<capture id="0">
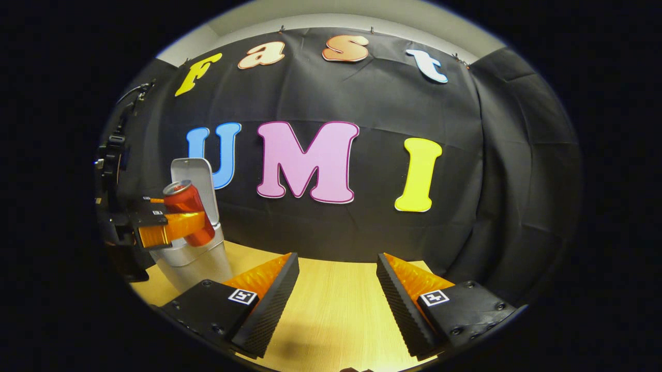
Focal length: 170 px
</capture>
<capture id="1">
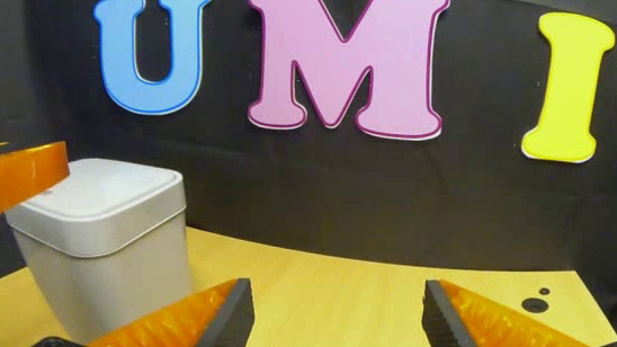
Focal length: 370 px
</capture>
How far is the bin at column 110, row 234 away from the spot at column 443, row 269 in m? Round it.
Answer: roughly 0.60 meters
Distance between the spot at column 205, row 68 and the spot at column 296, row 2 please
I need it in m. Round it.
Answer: roughly 0.21 meters
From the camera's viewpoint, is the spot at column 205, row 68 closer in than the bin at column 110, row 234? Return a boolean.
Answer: false
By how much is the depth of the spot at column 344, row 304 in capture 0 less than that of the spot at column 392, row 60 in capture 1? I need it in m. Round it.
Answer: 0.12 meters
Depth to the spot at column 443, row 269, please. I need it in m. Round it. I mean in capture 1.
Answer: roughly 0.67 meters
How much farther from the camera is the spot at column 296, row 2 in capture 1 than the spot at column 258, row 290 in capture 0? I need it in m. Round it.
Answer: 0.44 meters
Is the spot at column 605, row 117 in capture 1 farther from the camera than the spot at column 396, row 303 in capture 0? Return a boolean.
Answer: true
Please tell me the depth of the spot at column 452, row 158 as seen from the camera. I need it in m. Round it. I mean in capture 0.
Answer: roughly 0.48 meters
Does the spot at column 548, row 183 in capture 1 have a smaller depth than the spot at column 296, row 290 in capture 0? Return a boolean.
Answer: false
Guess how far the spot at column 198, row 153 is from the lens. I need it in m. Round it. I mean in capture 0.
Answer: roughly 0.49 meters
